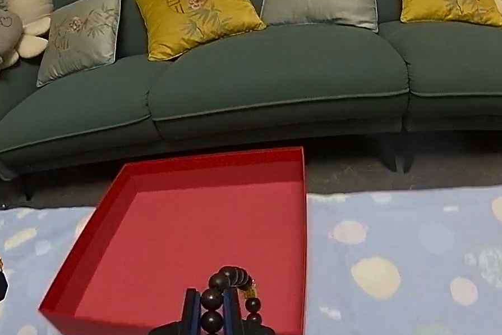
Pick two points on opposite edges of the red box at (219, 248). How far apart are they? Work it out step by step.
True span: about 24.8 cm
Opposite edges: (75, 242), (306, 253)
Span in pixels = sqrt((306 - 75)^2 + (253 - 242)^2) = 231 px
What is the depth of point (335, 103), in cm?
79.4
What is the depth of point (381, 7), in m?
0.975
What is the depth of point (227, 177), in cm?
44.1
